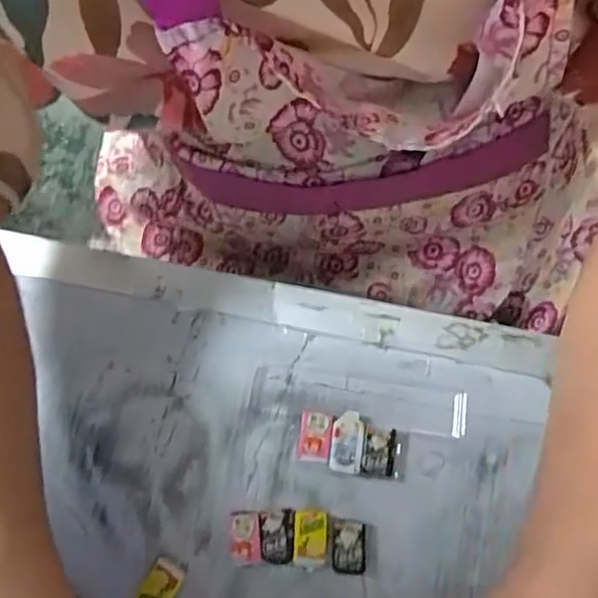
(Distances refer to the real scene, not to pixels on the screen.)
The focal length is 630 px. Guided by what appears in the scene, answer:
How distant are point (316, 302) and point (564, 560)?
0.619 ft

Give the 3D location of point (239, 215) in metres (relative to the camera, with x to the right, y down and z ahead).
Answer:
(-0.036, -0.051, 0.383)

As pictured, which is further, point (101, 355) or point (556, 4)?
point (101, 355)

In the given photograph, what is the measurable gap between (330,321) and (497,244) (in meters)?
0.127

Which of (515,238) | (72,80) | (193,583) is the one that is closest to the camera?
(72,80)

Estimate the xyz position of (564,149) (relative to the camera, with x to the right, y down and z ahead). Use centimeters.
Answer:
(15.5, -8.7, 36.7)

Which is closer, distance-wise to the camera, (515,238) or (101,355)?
(101,355)

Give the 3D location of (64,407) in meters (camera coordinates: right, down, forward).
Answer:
(-0.130, 0.060, 0.349)

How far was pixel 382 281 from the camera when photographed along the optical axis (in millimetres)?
426

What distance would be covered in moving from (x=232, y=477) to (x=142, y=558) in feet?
0.201

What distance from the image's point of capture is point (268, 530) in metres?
0.328

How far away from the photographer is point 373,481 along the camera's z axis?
340 mm

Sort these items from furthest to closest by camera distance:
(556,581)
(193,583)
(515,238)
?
1. (515,238)
2. (193,583)
3. (556,581)

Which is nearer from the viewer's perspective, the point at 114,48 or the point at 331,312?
the point at 114,48

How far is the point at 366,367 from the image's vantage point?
358 millimetres

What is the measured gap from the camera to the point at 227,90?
0.265 meters

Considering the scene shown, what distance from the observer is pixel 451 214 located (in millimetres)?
372

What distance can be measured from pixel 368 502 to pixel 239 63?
0.750ft

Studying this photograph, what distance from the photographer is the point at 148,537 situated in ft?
1.088

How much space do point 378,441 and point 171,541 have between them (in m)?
0.122

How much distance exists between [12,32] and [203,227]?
190 mm

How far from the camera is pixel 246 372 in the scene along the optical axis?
356 mm

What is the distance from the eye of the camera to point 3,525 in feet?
0.812
